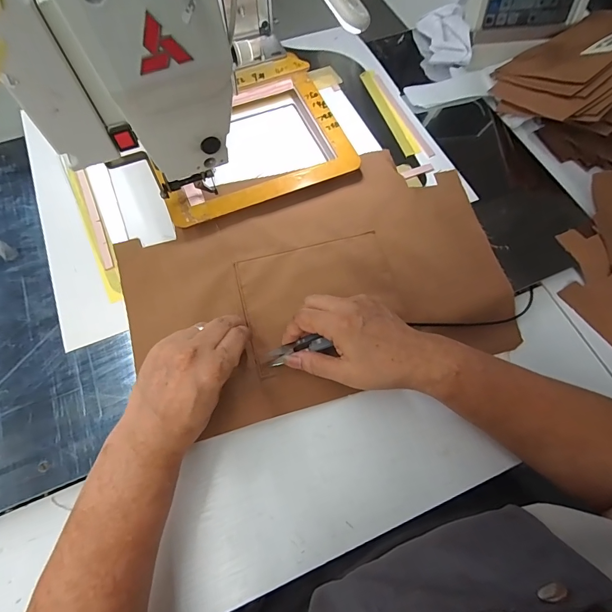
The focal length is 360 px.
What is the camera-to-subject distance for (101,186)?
0.447 meters

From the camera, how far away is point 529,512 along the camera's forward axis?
0.803 feet

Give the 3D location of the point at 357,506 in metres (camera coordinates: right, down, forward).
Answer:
(0.048, 0.188, 0.340)

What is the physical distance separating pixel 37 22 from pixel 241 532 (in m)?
0.407

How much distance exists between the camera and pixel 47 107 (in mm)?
254

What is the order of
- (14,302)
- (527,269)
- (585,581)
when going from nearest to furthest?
1. (585,581)
2. (14,302)
3. (527,269)

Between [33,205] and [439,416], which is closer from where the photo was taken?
[439,416]

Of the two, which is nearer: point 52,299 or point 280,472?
point 280,472

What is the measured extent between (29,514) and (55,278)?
0.772 feet

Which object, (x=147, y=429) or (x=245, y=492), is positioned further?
(x=245, y=492)

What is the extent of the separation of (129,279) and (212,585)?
0.310m

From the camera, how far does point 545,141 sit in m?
0.523

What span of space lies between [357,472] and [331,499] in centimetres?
3.5

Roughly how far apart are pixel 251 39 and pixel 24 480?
588 mm

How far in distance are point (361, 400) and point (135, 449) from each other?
215 millimetres

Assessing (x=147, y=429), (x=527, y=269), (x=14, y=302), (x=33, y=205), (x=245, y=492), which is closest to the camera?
(x=147, y=429)

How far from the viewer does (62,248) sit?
0.417 m

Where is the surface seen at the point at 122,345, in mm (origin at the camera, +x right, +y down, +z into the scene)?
(-191, 41, 375)

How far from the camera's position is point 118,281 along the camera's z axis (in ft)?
1.316

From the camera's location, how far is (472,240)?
0.428 m

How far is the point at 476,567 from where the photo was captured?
0.218 meters

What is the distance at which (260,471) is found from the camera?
348mm

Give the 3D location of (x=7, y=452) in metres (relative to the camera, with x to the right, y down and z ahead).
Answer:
(-0.275, 0.135, 0.329)
